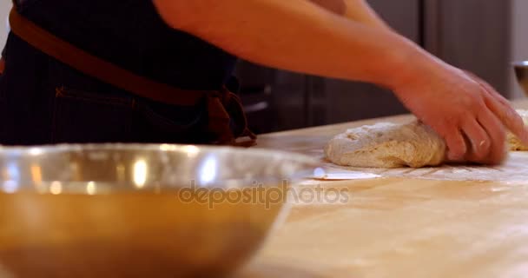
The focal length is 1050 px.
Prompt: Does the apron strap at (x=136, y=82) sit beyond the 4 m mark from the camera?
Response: No.

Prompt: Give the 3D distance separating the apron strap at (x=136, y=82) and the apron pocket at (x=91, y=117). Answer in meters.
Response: 0.090 m.

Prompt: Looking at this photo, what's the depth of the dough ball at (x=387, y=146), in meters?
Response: 1.611 m.

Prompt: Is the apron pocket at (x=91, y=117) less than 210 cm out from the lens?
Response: Yes.

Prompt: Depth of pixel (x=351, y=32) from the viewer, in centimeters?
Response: 148.4 cm.

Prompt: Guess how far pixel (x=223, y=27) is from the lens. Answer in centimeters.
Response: 147.4 cm.

